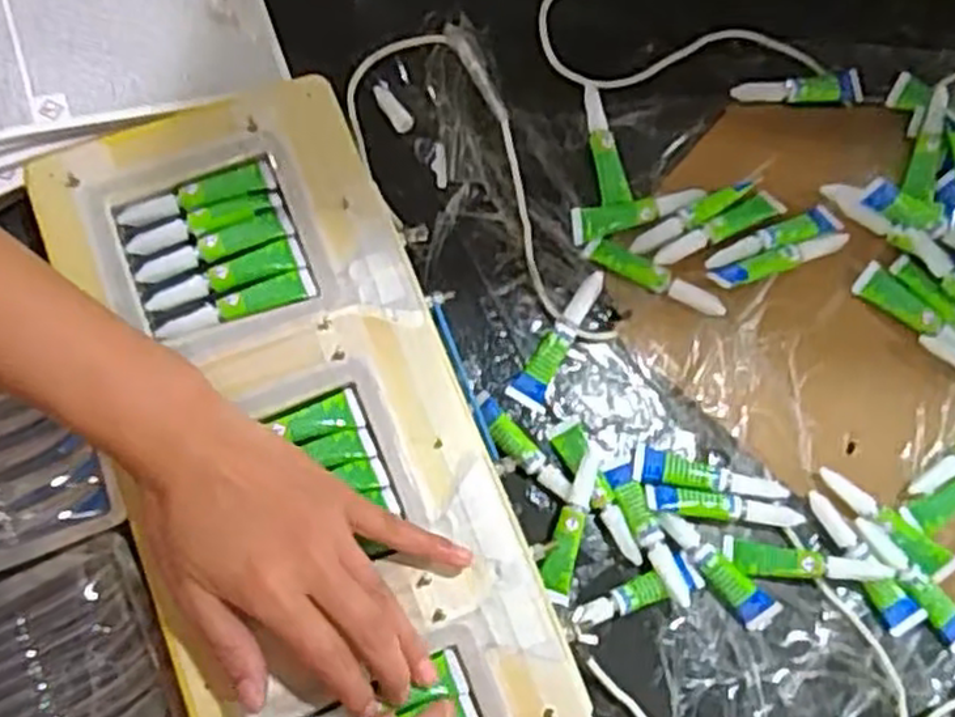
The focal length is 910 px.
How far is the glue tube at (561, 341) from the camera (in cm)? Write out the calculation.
Edges: (597, 270), (528, 409)
Physical span ≈ 8.4 cm
Span in pixels = √((597 - 528)² + (409 - 270)²) = 155 px
Distance = focal length × physical span / span in pixels = 910 × 8.4 / 155 = 49.3 cm
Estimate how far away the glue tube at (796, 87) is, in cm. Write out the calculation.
Edges: (730, 97), (861, 86)
Physical span ≈ 8.0 cm
Span in pixels = √((861 - 730)² + (97 - 86)²) = 131 px
Distance = focal length × physical span / span in pixels = 910 × 8.0 / 131 = 55.6 cm
